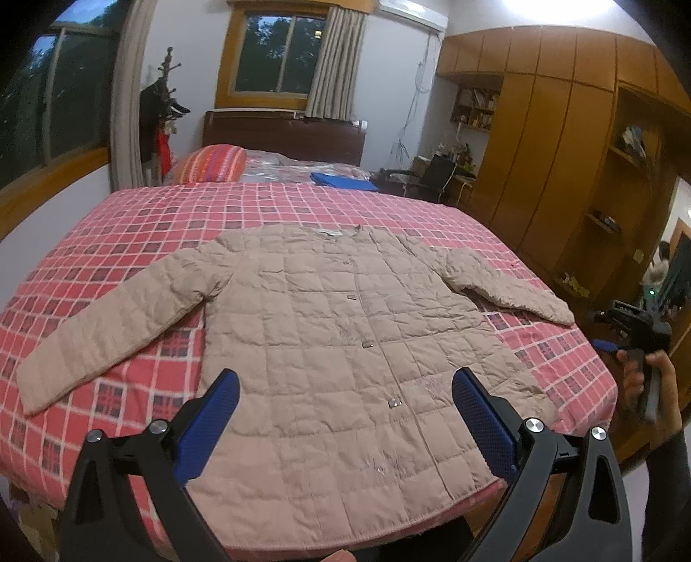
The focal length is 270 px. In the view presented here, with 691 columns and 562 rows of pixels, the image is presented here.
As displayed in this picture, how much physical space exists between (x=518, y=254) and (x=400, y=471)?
1922 mm

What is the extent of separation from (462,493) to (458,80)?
12.085 ft

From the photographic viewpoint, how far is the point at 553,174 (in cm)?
122.0

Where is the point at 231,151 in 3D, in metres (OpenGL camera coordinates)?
(-0.797, 1.020, -1.585)

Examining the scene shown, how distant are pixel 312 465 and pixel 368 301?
0.850ft

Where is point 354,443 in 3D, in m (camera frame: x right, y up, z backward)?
(0.011, -0.147, -0.236)

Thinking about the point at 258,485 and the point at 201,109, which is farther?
the point at 201,109

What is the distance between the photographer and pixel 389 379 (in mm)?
305

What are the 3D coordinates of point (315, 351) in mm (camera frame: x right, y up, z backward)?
(-35, -68, -320)

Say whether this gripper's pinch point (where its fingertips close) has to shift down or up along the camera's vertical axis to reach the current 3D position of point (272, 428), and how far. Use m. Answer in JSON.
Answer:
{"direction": "down", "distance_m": 0.097}

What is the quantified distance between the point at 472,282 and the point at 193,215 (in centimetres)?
67.7

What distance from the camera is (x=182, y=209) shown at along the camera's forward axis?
1.989 ft

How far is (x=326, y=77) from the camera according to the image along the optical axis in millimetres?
2226

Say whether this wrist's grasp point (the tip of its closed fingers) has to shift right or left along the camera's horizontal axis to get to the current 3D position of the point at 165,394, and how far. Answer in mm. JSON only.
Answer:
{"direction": "left", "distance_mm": 204}

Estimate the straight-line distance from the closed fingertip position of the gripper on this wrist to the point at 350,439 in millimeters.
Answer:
155

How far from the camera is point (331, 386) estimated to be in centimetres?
28.6

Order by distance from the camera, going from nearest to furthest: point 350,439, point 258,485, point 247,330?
point 258,485
point 350,439
point 247,330

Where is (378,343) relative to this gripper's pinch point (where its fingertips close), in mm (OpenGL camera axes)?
(46, -29, -218)

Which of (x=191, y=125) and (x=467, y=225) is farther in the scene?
(x=191, y=125)

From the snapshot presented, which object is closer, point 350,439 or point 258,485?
point 258,485

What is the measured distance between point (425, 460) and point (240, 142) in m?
3.25

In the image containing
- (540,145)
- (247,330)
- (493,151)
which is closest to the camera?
(247,330)

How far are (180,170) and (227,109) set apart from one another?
1.71 metres

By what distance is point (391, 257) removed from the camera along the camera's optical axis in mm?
538

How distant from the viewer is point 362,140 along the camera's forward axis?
272.6 cm

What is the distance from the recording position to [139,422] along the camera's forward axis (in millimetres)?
203

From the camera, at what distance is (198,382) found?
0.27 metres
